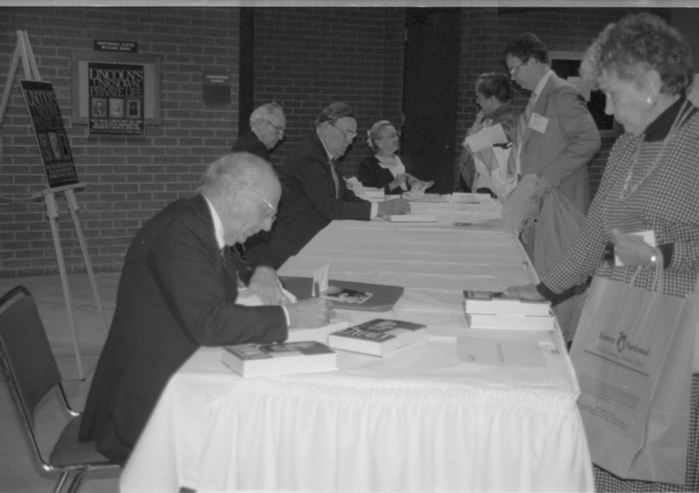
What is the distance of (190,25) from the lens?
633cm

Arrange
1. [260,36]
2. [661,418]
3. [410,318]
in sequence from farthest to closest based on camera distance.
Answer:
[260,36] → [410,318] → [661,418]

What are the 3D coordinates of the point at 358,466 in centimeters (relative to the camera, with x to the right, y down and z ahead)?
(2, 45, 158)

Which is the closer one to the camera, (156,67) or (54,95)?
(54,95)

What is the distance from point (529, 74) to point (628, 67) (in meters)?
2.12

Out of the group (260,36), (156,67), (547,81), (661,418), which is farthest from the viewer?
(260,36)

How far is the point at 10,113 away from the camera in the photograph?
5785mm

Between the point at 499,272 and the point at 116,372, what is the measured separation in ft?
4.79

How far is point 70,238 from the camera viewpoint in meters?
6.12

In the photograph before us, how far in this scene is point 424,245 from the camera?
334 centimetres

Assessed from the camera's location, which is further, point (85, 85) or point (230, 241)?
point (85, 85)

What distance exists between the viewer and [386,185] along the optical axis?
5812 mm

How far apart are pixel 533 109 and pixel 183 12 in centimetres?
347

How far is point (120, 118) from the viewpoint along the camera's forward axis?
6.16 m

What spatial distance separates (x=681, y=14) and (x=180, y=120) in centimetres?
524

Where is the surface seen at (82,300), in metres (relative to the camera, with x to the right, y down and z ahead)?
(-1.89, 0.39, 5.51)

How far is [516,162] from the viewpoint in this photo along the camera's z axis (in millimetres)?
4152

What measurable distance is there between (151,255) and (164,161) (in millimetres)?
4726

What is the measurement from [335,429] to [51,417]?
2.37m

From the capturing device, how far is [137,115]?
6.22m

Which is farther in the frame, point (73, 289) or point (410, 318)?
point (73, 289)

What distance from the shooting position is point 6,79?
229 inches

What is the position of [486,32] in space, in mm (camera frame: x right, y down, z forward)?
(1263, -1983, 7176)
